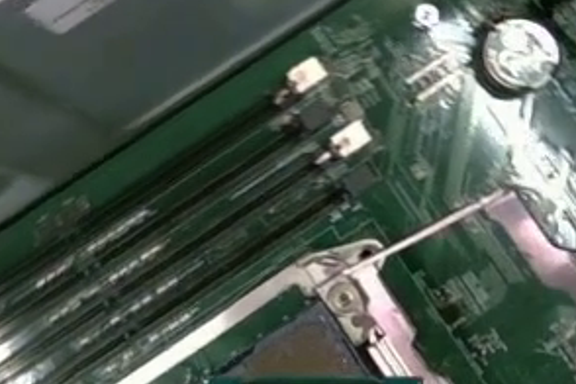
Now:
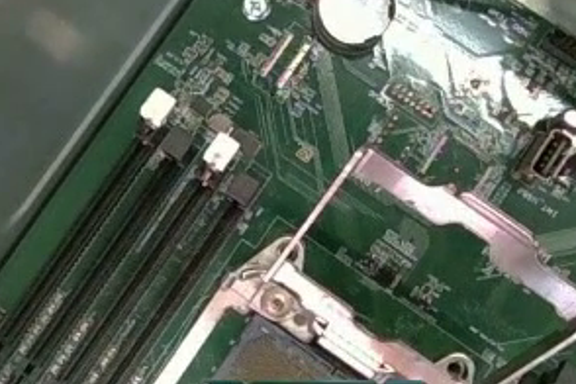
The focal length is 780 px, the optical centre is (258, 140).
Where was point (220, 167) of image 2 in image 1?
[343, 152]
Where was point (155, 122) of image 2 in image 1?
[299, 87]
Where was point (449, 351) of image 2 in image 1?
out of view
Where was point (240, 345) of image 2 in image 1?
[292, 323]
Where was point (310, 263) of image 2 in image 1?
[387, 273]
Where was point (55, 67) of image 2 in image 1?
[245, 2]
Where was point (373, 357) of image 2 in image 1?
hidden
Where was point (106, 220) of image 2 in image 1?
[213, 160]
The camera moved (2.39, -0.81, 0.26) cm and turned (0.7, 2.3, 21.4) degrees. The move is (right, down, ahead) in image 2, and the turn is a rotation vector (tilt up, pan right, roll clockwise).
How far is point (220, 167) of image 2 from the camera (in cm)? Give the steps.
In image 1: (343, 152)
Lens distortion: small
Without the rotation = (343, 152) rotated by (-0.7, -2.3, -21.4) degrees = (312, 135)
Disparity in x = 312 - 220 = 92 px
Pixels from centre = 312 - 258 = 54 px
Depth = (focal length * move right - pixels from centre * move ahead) / disparity = (780 * 2.39 - 54 * 0.26) / 92 = (1864.2 - 14.04) / 92 = 1850.16 / 92 = 20.1 cm
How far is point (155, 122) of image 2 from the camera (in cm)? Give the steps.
In image 1: (299, 87)
Lens distortion: small
Without the rotation = (299, 87) rotated by (-0.7, -2.3, -21.4) degrees = (248, 91)
Disparity in x = 248 - 155 = 93 px
Pixels from centre = 248 - 258 = -10 px
Depth = (focal length * move right - pixels from centre * move ahead) / disparity = (780 * 2.39 - (-10) * 0.26) / 93 = (1864.2 - (-2.6)) / 93 = 1866.8 / 93 = 20.1 cm
